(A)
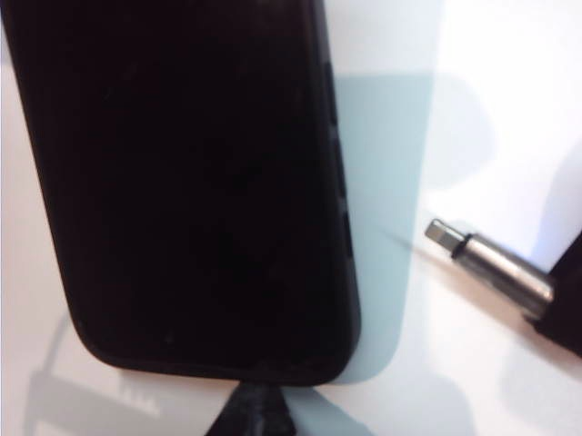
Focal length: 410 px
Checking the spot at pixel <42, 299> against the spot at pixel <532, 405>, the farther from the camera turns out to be the spot at pixel <42, 299>.
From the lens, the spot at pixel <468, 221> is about 94 mm away.
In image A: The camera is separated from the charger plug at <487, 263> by 81 mm.
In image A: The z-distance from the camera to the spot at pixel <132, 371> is 123 mm.
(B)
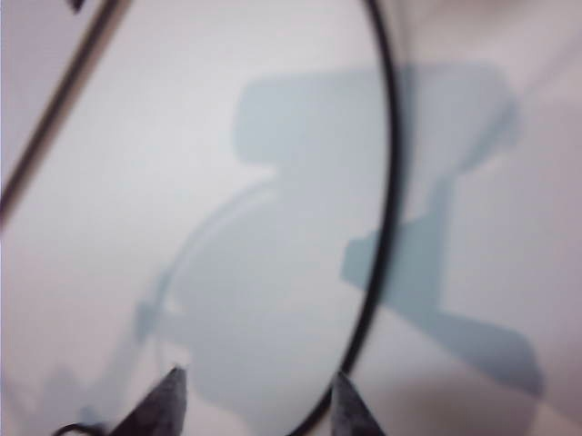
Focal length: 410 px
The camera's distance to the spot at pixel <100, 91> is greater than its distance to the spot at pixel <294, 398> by 33 mm.
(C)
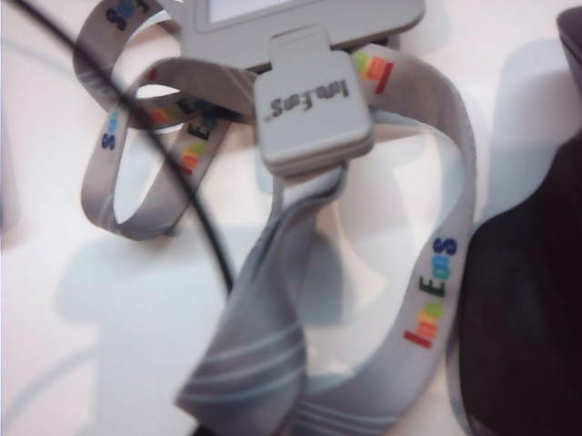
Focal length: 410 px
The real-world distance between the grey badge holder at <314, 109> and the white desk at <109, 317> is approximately 82 mm.
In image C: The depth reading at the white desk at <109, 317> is 119 mm.
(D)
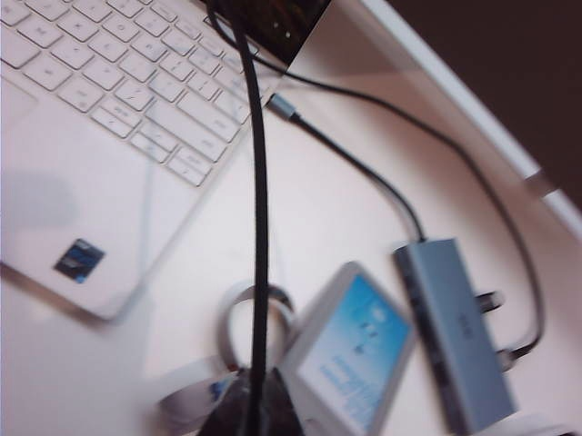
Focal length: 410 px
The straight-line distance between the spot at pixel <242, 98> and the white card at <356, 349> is 172 mm.
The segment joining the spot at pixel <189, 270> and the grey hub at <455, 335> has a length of 173 mm.
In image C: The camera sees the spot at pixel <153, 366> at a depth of 112 mm.
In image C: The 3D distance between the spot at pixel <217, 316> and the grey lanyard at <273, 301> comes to 33 mm.
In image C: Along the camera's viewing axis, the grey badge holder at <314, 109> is 91 mm out.
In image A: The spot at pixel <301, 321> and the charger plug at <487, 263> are 42 mm apart.
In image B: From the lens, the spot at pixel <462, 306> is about 116 mm away.
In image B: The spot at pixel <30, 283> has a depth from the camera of 252 mm.
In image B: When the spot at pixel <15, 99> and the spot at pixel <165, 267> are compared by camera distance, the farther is the spot at pixel <15, 99>.
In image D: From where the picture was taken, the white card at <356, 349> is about 233 mm away.
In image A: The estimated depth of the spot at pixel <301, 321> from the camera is 95 mm.
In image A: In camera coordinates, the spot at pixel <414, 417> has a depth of 91 mm.
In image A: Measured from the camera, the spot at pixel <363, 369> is 97 mm away.
